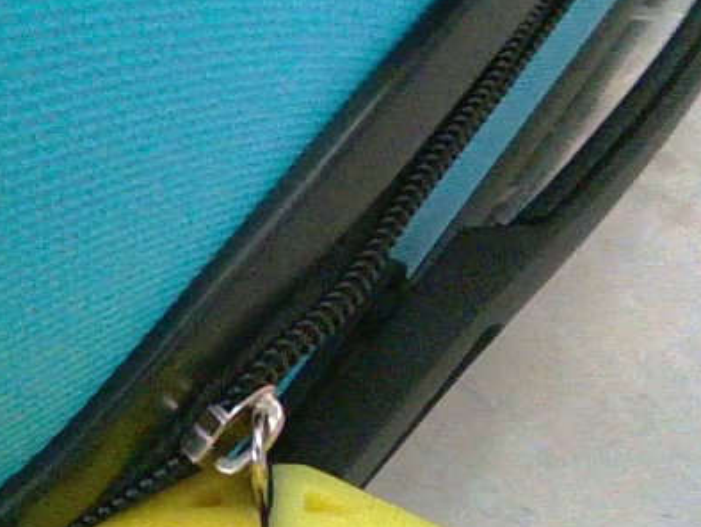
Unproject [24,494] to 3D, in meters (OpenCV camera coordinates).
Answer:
(-0.033, 0.023, 0.067)

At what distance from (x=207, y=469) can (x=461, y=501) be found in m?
0.10

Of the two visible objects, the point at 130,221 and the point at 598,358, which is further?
the point at 598,358

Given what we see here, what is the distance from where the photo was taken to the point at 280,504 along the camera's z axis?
7.9cm

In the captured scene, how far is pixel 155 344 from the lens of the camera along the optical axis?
7.1 centimetres

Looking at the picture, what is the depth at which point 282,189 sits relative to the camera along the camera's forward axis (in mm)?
76

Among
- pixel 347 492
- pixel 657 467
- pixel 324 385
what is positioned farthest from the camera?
pixel 657 467

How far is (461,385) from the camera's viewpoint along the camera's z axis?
18.1cm

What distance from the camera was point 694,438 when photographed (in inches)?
6.71

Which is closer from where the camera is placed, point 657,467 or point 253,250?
point 253,250

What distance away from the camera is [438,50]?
82 mm

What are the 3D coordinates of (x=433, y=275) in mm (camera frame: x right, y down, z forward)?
(13, 2, 117)

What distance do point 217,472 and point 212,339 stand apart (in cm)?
2.0

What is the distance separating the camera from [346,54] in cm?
7.3

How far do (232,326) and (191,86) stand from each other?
29 mm

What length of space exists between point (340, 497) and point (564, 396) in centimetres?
11.0

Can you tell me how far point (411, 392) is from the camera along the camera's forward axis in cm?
11.5

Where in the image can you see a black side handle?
(584, 148)

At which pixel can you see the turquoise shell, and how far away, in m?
(32,77), 0.049 m
